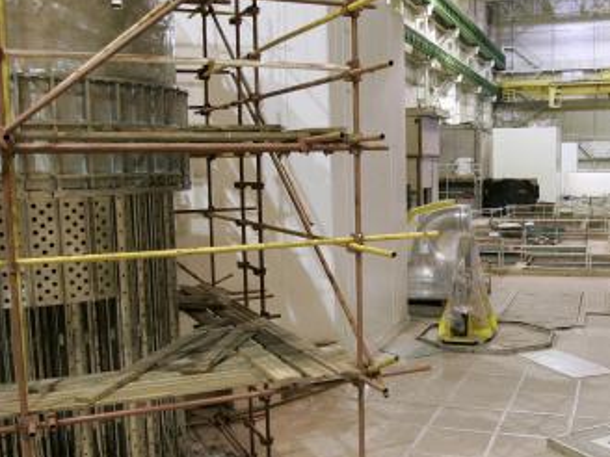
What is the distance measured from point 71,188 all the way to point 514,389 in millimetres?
6521

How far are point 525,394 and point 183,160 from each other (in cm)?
565

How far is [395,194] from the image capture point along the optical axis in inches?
489

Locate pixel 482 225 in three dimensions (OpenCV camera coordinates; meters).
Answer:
(5.92, -0.10, 23.07)

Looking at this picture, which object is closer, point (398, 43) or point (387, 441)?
point (387, 441)

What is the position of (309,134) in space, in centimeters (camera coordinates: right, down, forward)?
(5, -69, 532)

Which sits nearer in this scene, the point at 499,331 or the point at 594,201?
the point at 499,331

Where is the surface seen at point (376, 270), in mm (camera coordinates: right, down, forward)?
(1202, 695, 11690)

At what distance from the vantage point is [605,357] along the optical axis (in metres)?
10.7

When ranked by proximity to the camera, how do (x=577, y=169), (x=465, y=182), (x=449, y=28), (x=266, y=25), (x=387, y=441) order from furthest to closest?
1. (x=577, y=169)
2. (x=449, y=28)
3. (x=465, y=182)
4. (x=266, y=25)
5. (x=387, y=441)

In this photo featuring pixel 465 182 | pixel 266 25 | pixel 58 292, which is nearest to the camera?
pixel 58 292

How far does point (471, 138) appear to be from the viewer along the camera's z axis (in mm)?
23430

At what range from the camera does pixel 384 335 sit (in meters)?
12.1

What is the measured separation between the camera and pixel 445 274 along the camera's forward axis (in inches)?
554

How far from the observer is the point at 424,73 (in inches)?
1027

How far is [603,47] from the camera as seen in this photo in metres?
35.9

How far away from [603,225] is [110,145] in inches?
928

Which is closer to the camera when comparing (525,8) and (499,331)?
(499,331)

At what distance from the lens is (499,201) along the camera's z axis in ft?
90.5

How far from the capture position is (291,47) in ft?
32.7

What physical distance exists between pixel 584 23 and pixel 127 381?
121 feet

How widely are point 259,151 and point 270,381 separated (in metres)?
1.57

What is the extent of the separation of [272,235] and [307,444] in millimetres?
3204
